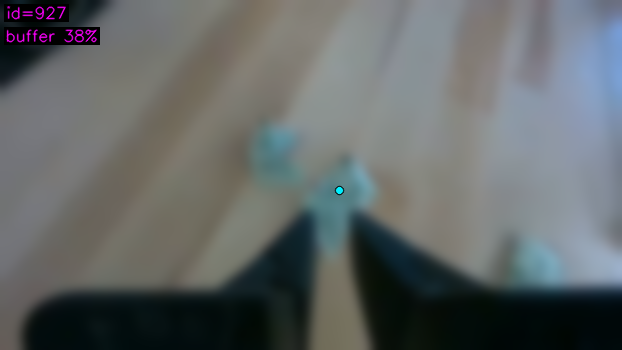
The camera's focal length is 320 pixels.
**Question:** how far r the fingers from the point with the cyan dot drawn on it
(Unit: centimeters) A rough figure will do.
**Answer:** approx. 7 centimetres

